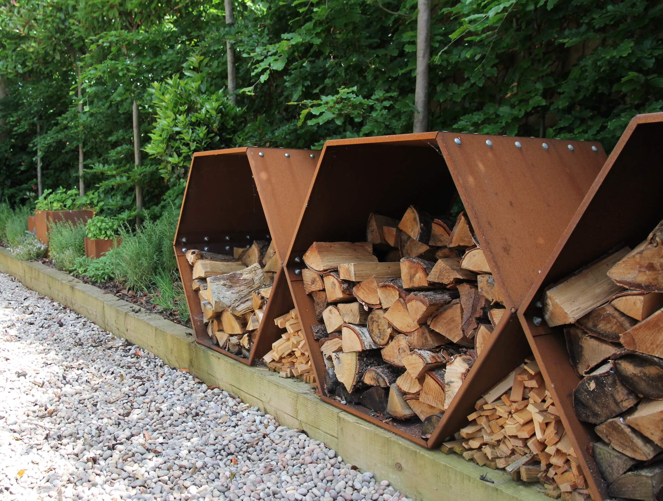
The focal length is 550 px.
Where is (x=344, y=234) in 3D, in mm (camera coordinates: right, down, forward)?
(68, -84, 2898)

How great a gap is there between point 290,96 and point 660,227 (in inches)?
140

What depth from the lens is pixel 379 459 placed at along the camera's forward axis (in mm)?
2266

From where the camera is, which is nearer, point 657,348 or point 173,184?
point 657,348

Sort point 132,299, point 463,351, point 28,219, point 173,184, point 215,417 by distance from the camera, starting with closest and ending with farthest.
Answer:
point 463,351 → point 215,417 → point 132,299 → point 173,184 → point 28,219

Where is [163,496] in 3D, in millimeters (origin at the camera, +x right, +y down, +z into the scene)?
(-699, 1026, 2279)

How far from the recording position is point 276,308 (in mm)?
2998

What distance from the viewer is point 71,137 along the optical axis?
9711 millimetres

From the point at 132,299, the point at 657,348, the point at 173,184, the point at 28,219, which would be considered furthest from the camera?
the point at 28,219

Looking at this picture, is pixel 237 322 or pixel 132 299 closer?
pixel 237 322

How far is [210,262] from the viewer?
3.64 meters

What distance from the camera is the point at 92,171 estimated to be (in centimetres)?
696

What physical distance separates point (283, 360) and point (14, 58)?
895 centimetres

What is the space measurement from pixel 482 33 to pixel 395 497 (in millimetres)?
2710

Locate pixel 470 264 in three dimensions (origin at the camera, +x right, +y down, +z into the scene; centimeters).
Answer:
(53, 5, 206)

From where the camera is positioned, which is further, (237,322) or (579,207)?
(237,322)

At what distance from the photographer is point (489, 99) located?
353cm

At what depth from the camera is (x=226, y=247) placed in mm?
4027

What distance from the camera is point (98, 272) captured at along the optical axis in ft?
19.3

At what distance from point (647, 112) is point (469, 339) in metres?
1.54

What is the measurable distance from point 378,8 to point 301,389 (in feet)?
9.09

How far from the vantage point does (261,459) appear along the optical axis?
2.58 metres

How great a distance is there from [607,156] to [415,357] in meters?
1.38
